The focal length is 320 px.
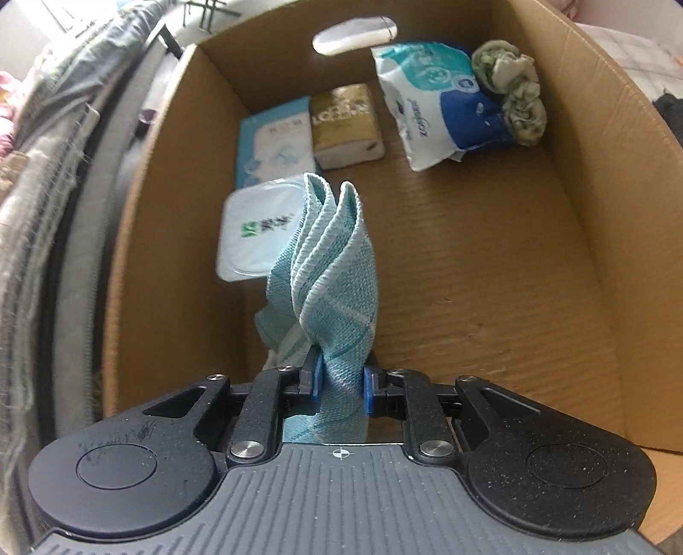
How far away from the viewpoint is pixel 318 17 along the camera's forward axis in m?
0.204

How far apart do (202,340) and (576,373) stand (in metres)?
0.229

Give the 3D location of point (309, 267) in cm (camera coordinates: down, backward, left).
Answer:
(-0.5, -12.1, 1.3)

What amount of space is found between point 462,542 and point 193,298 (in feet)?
0.582

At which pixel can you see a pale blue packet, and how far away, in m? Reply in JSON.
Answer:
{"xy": [275, 141], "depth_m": 0.246}

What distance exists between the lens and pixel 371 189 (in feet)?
0.751

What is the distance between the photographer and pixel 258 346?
0.212m

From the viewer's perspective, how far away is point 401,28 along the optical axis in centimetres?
21.6

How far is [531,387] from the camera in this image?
16.0 cm

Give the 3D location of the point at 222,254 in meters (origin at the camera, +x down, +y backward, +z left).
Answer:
(-0.016, -0.176, 0.069)

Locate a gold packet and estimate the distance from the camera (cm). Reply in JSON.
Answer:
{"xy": [345, 124], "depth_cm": 22.7}

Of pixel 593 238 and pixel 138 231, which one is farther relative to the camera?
pixel 593 238

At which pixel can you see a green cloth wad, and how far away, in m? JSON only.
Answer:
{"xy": [512, 89], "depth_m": 0.167}

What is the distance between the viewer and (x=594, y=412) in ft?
0.466

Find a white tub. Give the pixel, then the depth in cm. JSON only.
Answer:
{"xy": [255, 230], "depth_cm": 17.6}

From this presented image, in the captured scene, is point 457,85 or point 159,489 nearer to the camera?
point 159,489

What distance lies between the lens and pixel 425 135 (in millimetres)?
193

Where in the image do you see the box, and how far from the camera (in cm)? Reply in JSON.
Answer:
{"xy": [490, 265], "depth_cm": 19.0}

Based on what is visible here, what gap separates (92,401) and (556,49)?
0.758 meters

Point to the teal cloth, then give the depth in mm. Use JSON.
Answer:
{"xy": [333, 278], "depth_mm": 118}

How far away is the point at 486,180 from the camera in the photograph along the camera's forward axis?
20.7 cm

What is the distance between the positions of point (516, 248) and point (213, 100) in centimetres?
26.1

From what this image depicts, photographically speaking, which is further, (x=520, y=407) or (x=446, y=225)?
(x=446, y=225)
